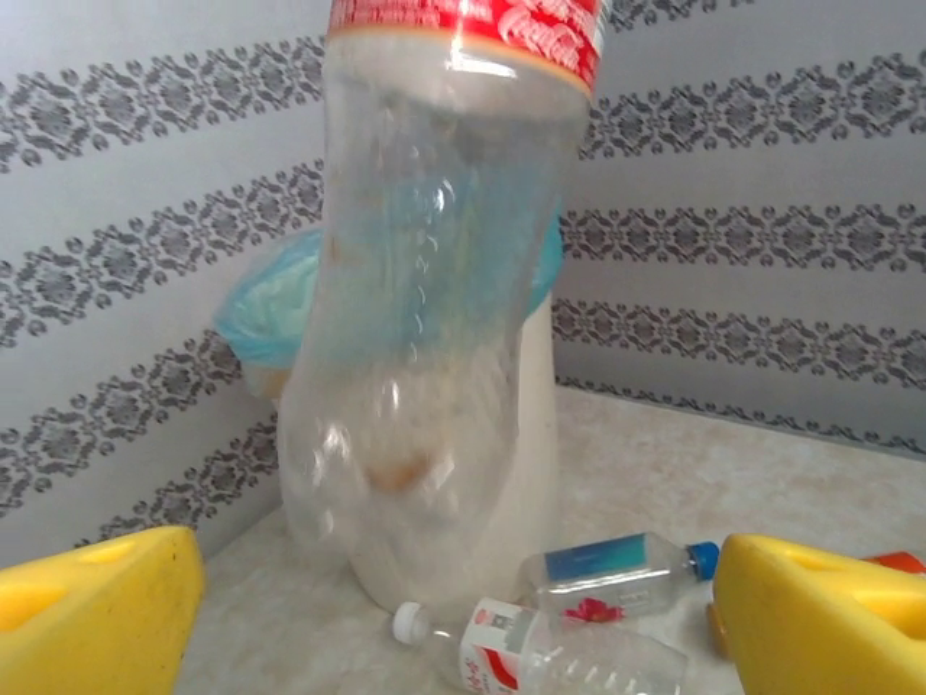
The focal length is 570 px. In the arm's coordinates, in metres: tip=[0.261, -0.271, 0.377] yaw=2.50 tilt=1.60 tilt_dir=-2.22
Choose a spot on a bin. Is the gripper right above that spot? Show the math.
Bin: pixel (538, 420)
Spot straight below the gripper: below the image
Error right in the image ≈ 0.033 m
Error up in the image ≈ 0.323 m
Image right, in the arm's axes = (cos(yaw), sin(yaw)) = (cos(2.50), sin(2.50)) = (-0.801, 0.598)
Image up, in the arm's axes = (-sin(yaw), cos(yaw)) = (-0.598, -0.801)
Move = error right × image right + error up × image up = 0.033 × (-0.801, 0.598) + 0.323 × (-0.598, -0.801) = (-0.220, -0.239) m
Goal = tip + move = (0.261, -0.271) + (-0.220, -0.239) = (0.041, -0.510) m
Distance to move = √((-0.220)² + (-0.239)²) = 0.325 m
Lined up (within 0.02 m)? 0.325 ≥ 0.02, so no
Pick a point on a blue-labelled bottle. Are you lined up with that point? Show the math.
Blue-labelled bottle: pixel (622, 566)
Spot straight below the gripper: below the image
Error right in the image ≈ 0.083 m
Error up in the image ≈ 0.284 m
Image right, in the arm's axes = (cos(yaw), sin(yaw)) = (cos(2.50), sin(2.50)) = (-0.801, 0.598)
Image up, in the arm's axes = (-sin(yaw), cos(yaw)) = (-0.598, -0.801)
Move = error right × image right + error up × image up = 0.083 × (-0.801, 0.598) + 0.284 × (-0.598, -0.801) = (-0.236, -0.178) m
Goal = tip + move = (0.261, -0.271) + (-0.236, -0.178) = (0.025, -0.449) m
Distance to move = √((-0.236)² + (-0.178)²) = 0.296 m
Lined up (within 0.02 m)? 0.296 ≥ 0.02, so no
